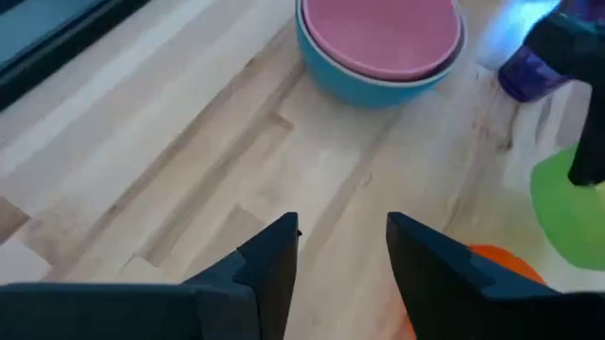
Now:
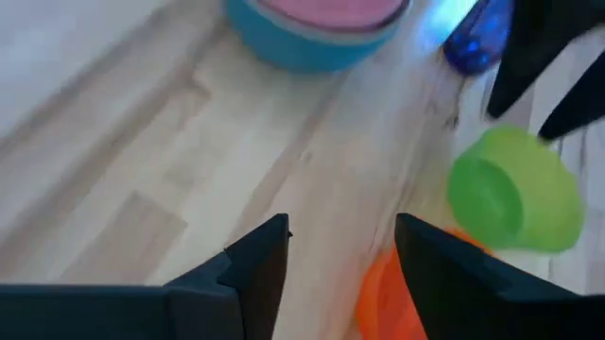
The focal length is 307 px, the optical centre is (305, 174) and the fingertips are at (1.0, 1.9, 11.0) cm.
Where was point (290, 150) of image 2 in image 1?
[355, 172]
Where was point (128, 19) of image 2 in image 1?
[230, 69]
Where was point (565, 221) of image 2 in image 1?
out of view
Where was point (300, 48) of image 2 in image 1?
[360, 90]
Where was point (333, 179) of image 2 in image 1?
[391, 198]
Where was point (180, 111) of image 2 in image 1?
[269, 141]
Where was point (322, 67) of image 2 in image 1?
[380, 104]
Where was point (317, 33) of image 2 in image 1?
[372, 80]
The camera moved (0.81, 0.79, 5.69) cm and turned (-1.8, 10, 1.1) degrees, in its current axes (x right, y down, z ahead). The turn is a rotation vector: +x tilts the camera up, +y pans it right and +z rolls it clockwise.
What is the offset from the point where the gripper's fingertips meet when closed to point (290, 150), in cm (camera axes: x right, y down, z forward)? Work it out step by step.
Same point in image 1: (355, 172)
Lens distortion: small
Without the rotation = (355, 172) rotated by (1.8, -10, -1.1) degrees = (301, 162)
Parallax in y = 162 - 150 = 12 px
Pixels from centre = 162 - 174 = -12 px
Depth = (focal length · move down - pixels from centre · move ahead) / parallax = (307 · 0.79 - (-12) · 5.69) / 12 = (242.53 - (-68.28)) / 12 = 310.81 / 12 = 25.9 cm
Right of the camera = (x - centre x) · depth / focal length = (290 - 305) · 25.9 / 307 = -1.3 cm
Down from the camera = (y - centre y) · depth / focal length = (150 - 174) · 25.9 / 307 = -2.0 cm
From the fingertips = (right, down, depth) - fingertips = (-1.3, -2.0, 25.9) - (1.0, 1.9, 11.0) = (-2.3, -3.9, 14.9) cm
Between the fingers? no
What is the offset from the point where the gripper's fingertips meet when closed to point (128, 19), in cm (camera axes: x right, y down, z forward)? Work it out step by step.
Same point in image 1: (230, 69)
Lens distortion: small, but there's too little parallax to triangulate reliably
Estimated depth ≈ 25.3 cm
Right of the camera ≈ -14.8 cm
Down from the camera ≈ -12.9 cm
From the fingertips = (right, down, depth) - fingertips = (-14.8, -12.9, 25.3) - (1.0, 1.9, 11.0) = (-15.8, -14.8, 14.3) cm
Between the fingers? no
